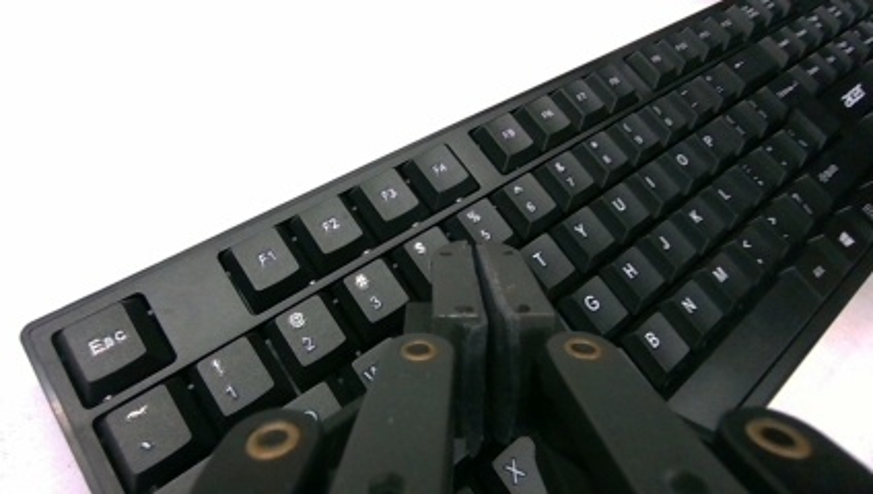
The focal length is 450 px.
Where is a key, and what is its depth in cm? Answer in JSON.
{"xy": [114, 348], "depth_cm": 9.7}
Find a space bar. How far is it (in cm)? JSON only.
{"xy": [713, 392], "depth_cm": 12.8}
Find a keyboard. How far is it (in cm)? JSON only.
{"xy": [666, 173], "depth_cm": 15.8}
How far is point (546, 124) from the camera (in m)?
0.15
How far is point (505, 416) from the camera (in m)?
0.08
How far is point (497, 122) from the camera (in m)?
0.15
